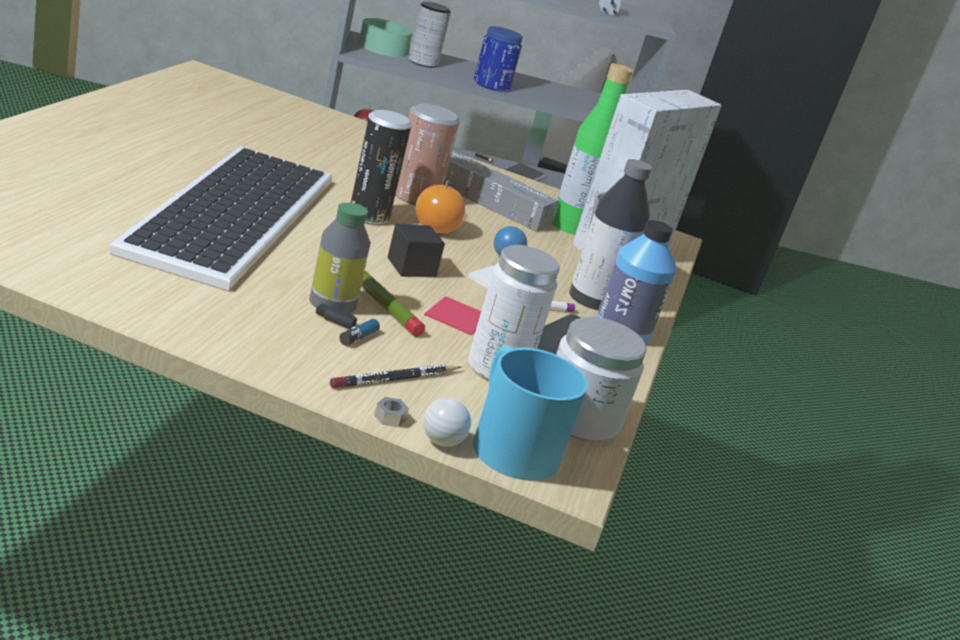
[request] In this image, which is closer: the can at pixel x=381, y=164 or the surface at x=343, y=147?
A: the surface at x=343, y=147
B: the can at pixel x=381, y=164
[reply] B
[request] Is the surface at x=653, y=453 or the battery at pixel x=359, y=332 the nearer one?
A: the surface at x=653, y=453
B: the battery at pixel x=359, y=332
[reply] B
[request] Tell me the distance from the viewpoint to the surface at x=429, y=545.
A: 1.87 meters
B: 1.03 meters
[reply] A
[request] Let me know how far beyond the marker at pixel x=393, y=305 the surface at x=456, y=123 sits along the viewing direction.
A: 0.45 meters
B: 0.14 meters
C: 0.08 meters
D: 0.25 meters
[reply] D
[request] What's the range from the camera to the surface at x=467, y=293?
A: 1.22 meters
B: 0.66 meters
[reply] A
